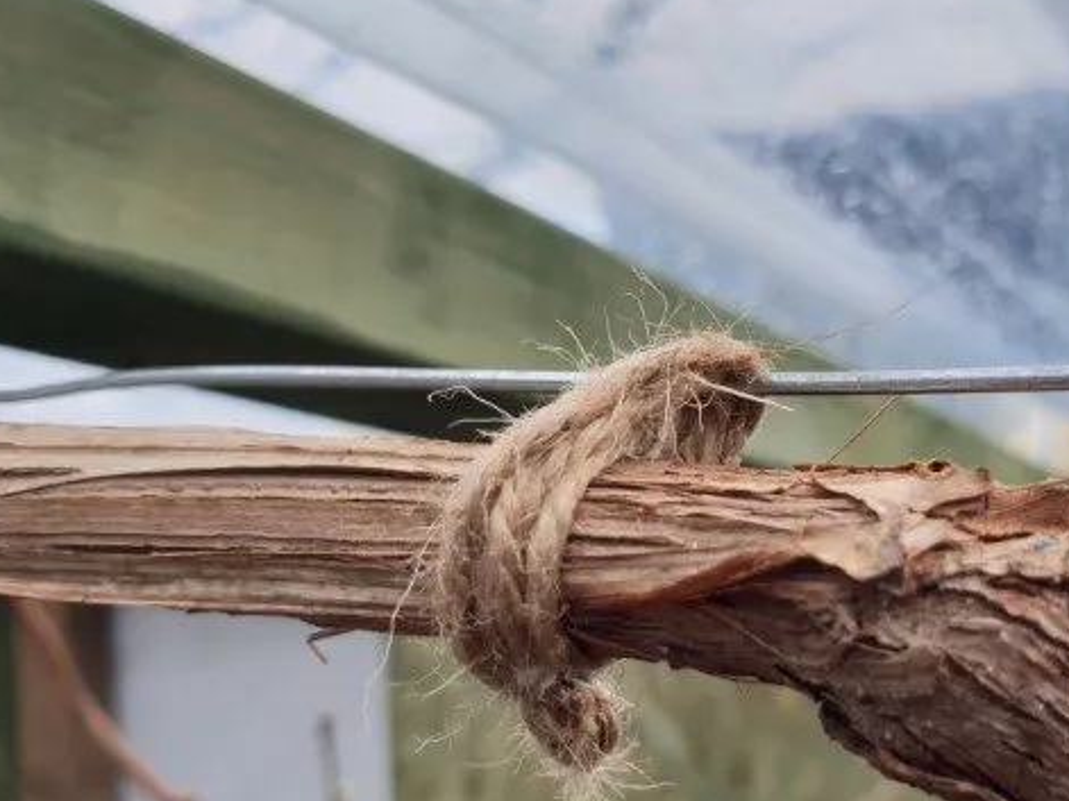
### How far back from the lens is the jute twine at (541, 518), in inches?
8.2 inches

